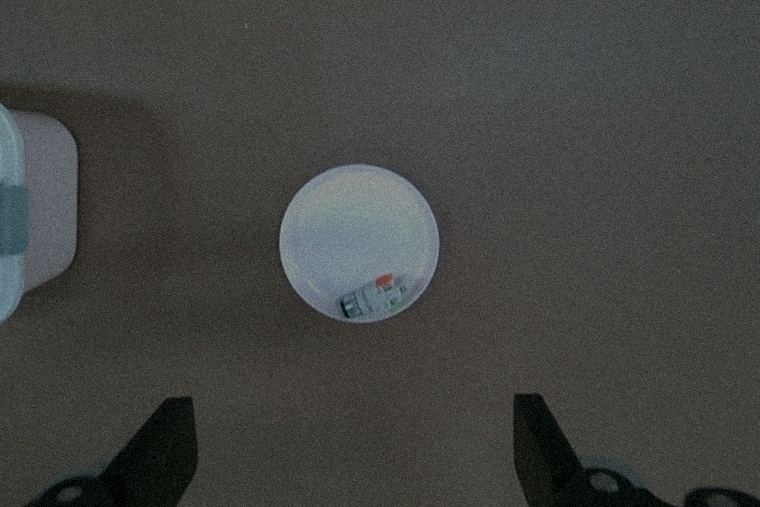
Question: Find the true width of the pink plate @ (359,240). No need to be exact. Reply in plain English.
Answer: 19 centimeters

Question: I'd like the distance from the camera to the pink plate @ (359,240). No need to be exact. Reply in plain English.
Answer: Roughly 63 centimeters.

